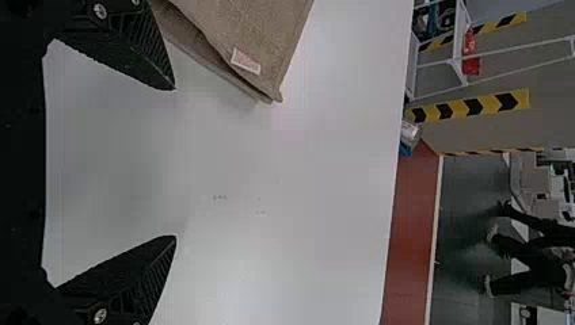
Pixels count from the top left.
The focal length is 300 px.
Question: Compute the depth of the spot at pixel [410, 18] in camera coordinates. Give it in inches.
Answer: About 22.9 inches.

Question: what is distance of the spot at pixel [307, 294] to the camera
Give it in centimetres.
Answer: About 33.7 centimetres.

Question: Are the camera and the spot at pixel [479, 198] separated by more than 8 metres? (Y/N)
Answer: N.

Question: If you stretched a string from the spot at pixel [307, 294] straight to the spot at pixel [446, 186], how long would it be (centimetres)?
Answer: About 305.6 centimetres.

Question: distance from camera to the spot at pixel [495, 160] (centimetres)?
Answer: About 457.6 centimetres.

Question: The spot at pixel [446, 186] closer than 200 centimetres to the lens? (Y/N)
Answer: N.

